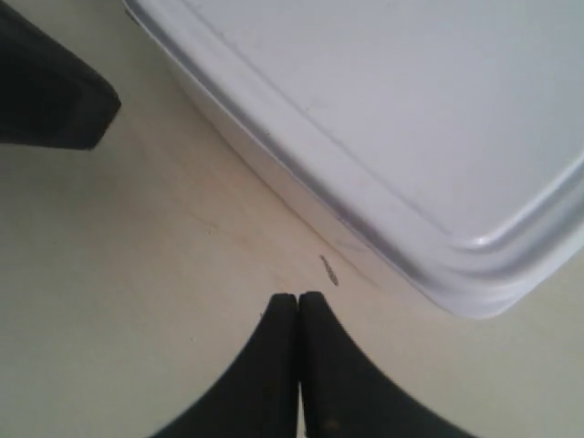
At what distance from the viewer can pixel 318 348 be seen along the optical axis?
0.088m

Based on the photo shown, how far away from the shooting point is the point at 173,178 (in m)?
0.212

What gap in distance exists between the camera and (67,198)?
0.210 m

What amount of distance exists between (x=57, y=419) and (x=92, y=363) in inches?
0.90

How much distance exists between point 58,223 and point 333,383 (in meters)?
0.173

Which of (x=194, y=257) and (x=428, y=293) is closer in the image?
(x=428, y=293)

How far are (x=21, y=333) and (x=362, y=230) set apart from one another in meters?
0.151

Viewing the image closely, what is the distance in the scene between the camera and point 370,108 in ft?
0.466

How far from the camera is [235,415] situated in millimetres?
66

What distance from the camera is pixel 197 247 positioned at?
0.199 meters

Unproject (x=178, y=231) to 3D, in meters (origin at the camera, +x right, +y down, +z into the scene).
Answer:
(-0.050, 0.013, 0.202)

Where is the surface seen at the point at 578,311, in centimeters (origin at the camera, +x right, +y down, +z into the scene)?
(11.5, 4.4, 18.2)

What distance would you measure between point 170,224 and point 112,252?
0.089 ft

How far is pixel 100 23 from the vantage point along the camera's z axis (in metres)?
0.250

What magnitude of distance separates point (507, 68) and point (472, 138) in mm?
29

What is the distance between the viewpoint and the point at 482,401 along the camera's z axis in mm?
171

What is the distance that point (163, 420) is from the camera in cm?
17.3

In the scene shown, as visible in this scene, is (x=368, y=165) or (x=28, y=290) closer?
(x=368, y=165)

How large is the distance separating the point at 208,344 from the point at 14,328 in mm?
82

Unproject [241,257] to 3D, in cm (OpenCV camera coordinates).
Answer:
(-2.2, 2.4, 19.6)

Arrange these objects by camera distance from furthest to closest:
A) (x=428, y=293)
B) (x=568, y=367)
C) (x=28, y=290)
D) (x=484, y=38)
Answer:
(x=28, y=290), (x=568, y=367), (x=484, y=38), (x=428, y=293)

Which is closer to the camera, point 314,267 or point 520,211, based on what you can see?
point 520,211

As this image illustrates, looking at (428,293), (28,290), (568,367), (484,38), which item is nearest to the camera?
(428,293)
